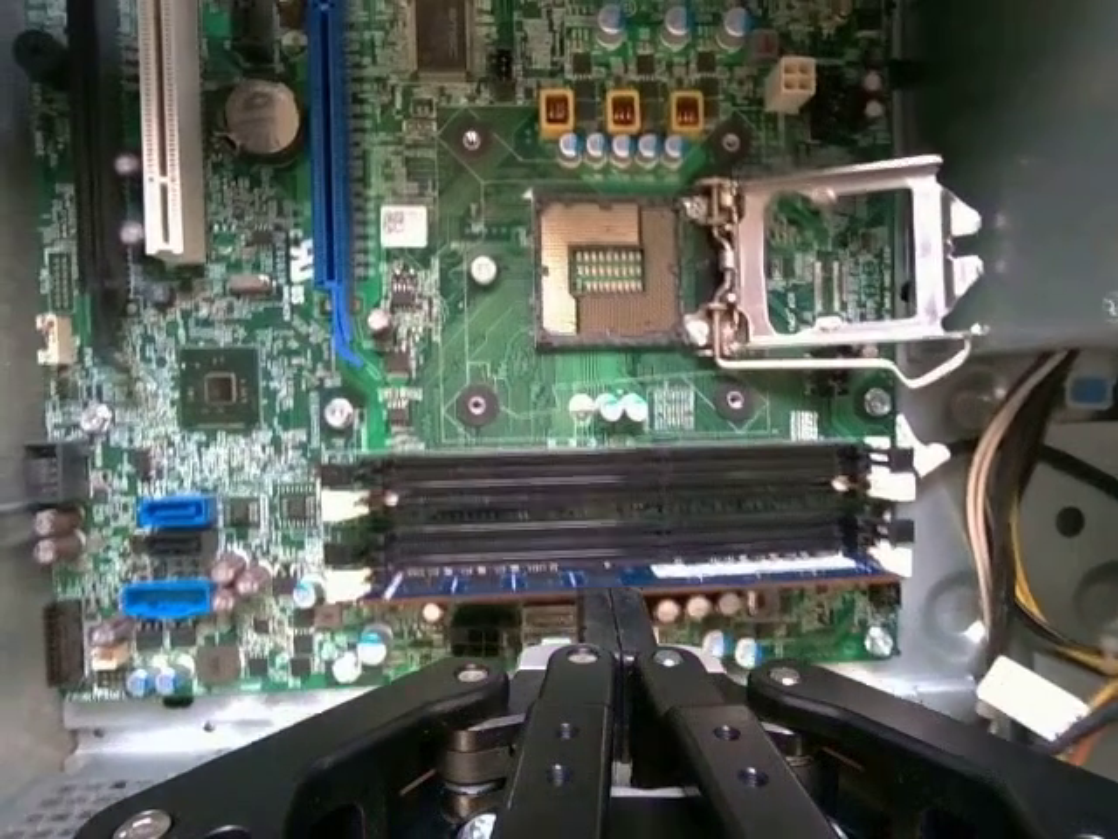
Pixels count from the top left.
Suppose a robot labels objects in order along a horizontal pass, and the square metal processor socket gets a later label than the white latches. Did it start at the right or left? left
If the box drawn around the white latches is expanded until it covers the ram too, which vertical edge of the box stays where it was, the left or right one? left
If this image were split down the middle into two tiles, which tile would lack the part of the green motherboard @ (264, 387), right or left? right
